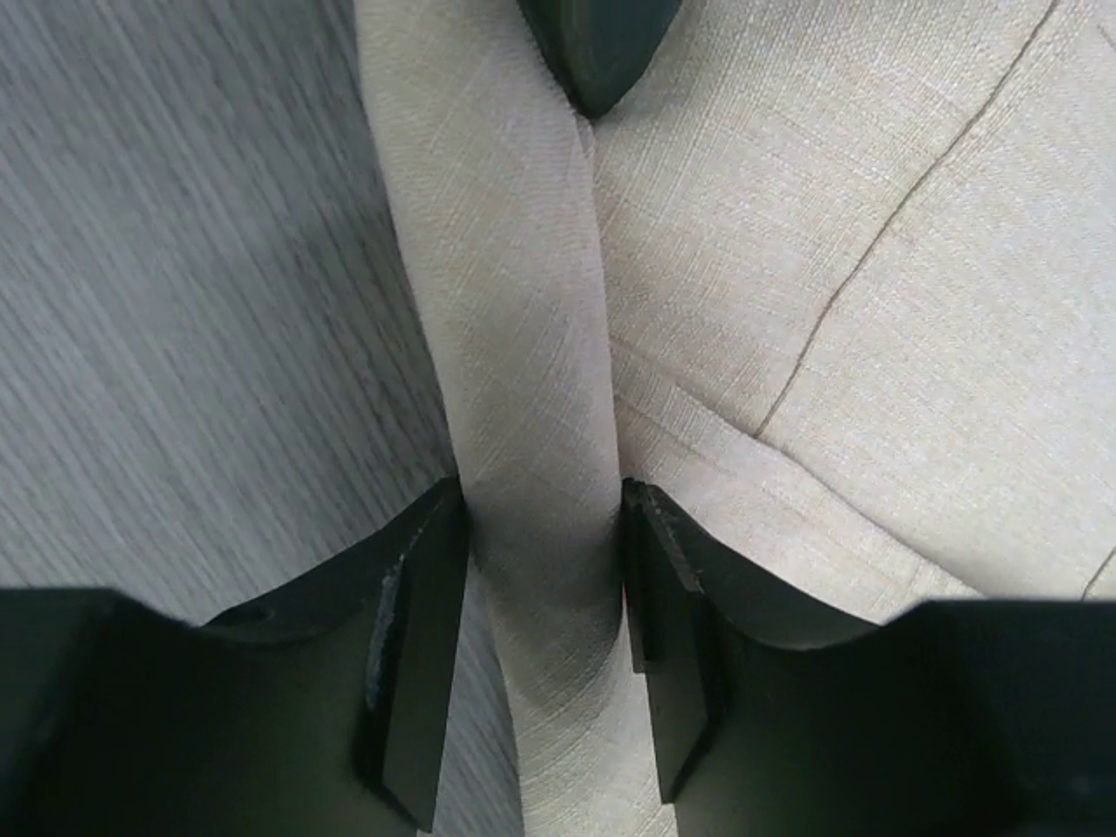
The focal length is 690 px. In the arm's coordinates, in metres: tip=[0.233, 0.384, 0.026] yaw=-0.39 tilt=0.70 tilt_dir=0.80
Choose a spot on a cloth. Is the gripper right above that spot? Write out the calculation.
Cloth: at (811, 283)
Going straight down, the gripper lands at: (547, 500)
Error right in the image ≈ 0.068 m
Error up in the image ≈ 0.046 m
Image right, in the arm's axes = (cos(yaw), sin(yaw)) = (cos(-0.39), sin(-0.39)) = (0.925, -0.380)
Image up, in the arm's axes = (-sin(yaw), cos(yaw)) = (0.380, 0.925)
Move = error right · image right + error up · image up = 0.068 · (0.925, -0.380) + 0.046 · (0.380, 0.925) = (0.080, 0.017) m
Target = tip + move = (0.233, 0.384) + (0.080, 0.017) = (0.313, 0.401) m
Length of the move = √(0.080² + 0.017²) = 0.082 m
Lined up (within 0.02 m)? 0.082 ≥ 0.02, so no
